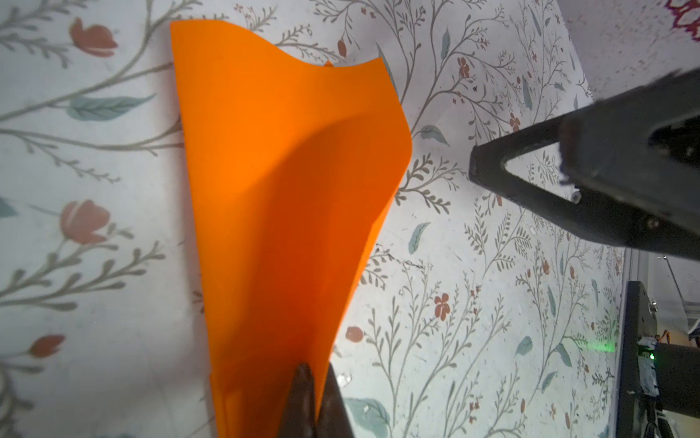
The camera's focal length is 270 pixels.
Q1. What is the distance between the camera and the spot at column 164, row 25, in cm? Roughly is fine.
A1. Around 9 cm

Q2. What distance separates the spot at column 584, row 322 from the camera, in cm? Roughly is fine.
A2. Around 28 cm

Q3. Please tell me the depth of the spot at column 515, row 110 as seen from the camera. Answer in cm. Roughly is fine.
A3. Around 26 cm

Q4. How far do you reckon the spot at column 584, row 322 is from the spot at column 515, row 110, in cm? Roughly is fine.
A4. Around 20 cm

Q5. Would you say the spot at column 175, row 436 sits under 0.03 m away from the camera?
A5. No

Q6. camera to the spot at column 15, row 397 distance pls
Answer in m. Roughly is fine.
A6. Around 0.05 m

